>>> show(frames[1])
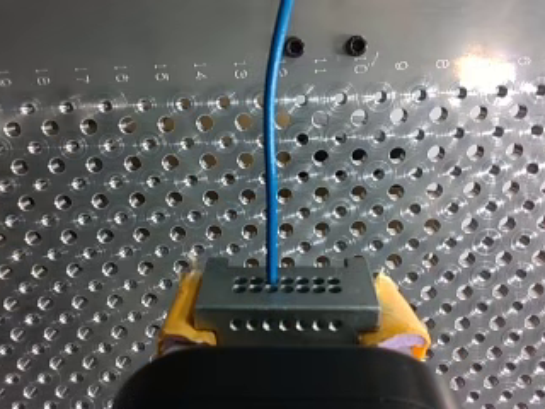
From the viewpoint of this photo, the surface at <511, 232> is 27.9 cm away.
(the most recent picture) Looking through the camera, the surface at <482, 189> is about 27.3 cm away.
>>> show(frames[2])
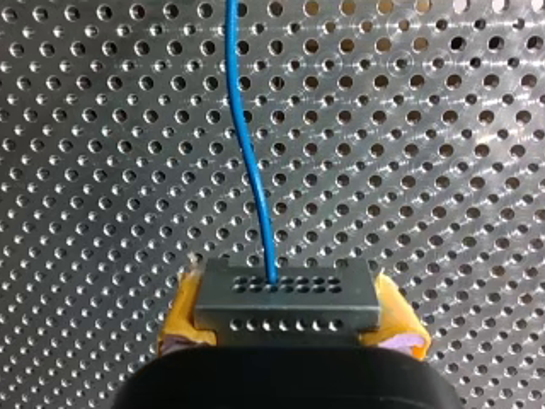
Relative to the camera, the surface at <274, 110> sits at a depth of 31.0 cm.
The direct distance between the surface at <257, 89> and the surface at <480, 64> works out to 12.6 cm.
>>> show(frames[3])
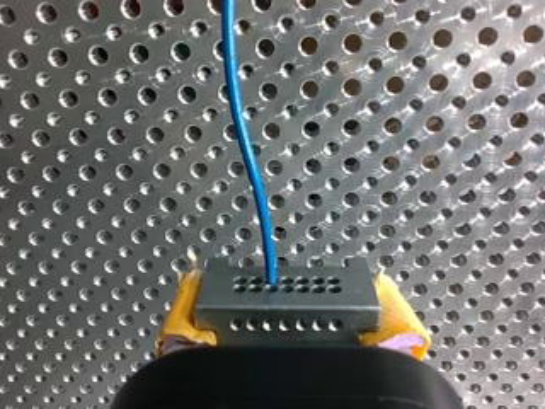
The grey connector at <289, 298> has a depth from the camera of 11.0 cm.
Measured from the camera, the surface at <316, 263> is 30.0 cm away.
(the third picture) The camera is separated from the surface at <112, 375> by 34.6 cm.
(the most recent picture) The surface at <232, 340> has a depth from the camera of 11.3 cm.
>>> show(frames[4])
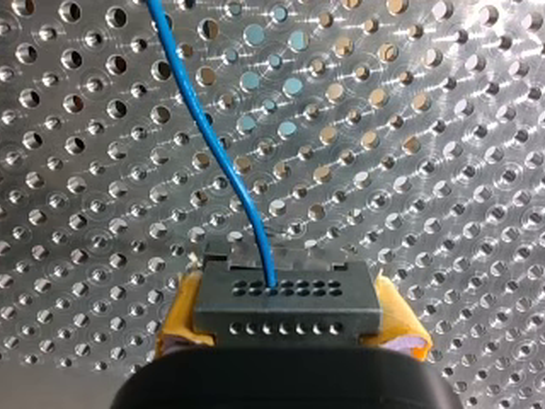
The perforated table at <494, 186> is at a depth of 25.5 cm.
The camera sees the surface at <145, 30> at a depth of 23.0 cm.
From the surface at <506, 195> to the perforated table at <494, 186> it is 0.8 cm.
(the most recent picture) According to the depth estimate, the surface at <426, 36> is 22.9 cm from the camera.
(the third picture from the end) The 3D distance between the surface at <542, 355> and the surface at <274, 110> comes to 24.7 cm.
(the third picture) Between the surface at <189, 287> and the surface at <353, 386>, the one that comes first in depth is the surface at <353, 386>.
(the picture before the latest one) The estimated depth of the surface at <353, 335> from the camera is 11.1 cm.
